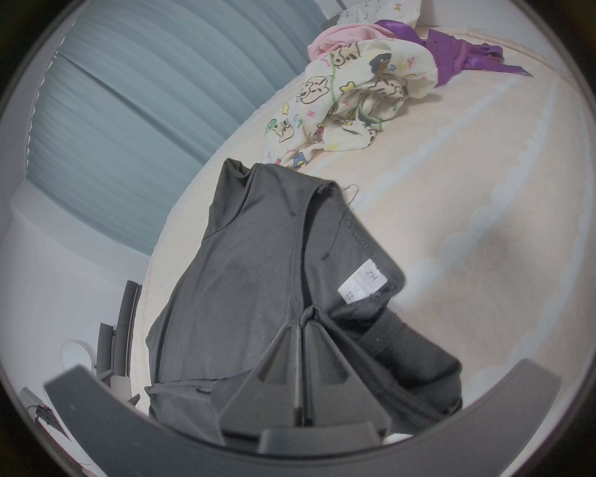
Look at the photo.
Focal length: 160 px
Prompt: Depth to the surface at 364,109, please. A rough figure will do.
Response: Approx. 143mm.

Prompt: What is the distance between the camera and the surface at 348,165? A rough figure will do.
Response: Approx. 159mm.

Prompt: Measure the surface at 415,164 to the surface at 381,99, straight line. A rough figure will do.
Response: Approx. 101mm.

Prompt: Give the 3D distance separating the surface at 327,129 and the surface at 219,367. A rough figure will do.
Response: Approx. 301mm.

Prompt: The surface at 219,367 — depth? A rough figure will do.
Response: Approx. 138mm.

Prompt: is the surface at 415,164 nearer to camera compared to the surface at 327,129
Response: Yes.

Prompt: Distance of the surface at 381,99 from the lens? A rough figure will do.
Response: Approx. 138mm.

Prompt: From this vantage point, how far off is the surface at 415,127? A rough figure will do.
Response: Approx. 126mm.

